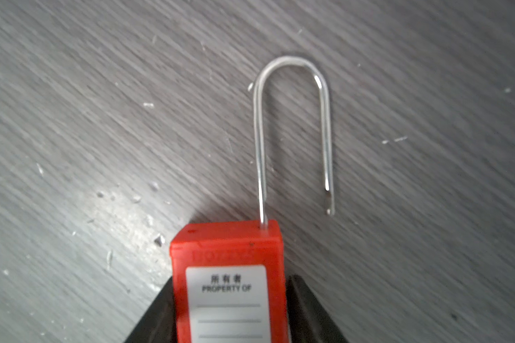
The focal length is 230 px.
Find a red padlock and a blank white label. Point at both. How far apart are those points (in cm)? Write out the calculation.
Red padlock: pixel (229, 279), depth ~ 7.7 cm
Blank white label: pixel (229, 309), depth ~ 7.7 cm
Gap across the image ~ 0.9 cm
Depth gap = 7.7 - 7.7 = 0.0 cm
Straight-line distance = sqrt(gap across the image**2 + depth gap**2) = sqrt(0.9**2 + 0.0**2) = 0.9 cm
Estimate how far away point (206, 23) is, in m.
0.09
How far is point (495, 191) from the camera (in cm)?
8.8
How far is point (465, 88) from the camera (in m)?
0.09
